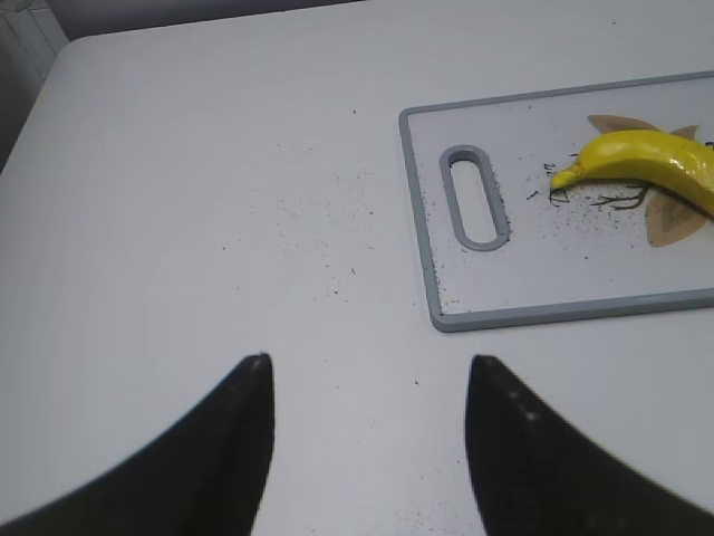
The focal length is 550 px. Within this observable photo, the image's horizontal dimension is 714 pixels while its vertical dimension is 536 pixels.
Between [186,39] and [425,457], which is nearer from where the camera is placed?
[425,457]

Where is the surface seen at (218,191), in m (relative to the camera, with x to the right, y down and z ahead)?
(-0.122, -0.051, 0.470)

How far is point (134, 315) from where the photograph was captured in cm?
40.2

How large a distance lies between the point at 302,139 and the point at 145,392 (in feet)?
0.832

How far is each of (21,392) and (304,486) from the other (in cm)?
20.7

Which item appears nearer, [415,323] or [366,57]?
[415,323]

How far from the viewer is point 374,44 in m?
0.576

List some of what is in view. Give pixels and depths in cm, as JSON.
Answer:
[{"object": "banana", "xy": [653, 162], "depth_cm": 39.8}, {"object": "board", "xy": [502, 280], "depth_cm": 38.0}]

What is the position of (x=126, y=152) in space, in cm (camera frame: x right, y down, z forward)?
(-21.7, -9.2, 51.1)

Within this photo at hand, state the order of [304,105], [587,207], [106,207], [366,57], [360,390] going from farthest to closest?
[366,57], [304,105], [106,207], [587,207], [360,390]

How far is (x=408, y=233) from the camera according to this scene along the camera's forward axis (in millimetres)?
421

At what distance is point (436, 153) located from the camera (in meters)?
0.462

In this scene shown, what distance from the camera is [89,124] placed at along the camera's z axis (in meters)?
0.541

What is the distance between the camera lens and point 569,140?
455 mm

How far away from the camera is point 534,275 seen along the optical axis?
0.380 metres

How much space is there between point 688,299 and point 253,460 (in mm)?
347

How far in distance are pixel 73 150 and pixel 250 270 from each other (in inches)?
9.49

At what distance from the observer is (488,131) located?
47.2 centimetres
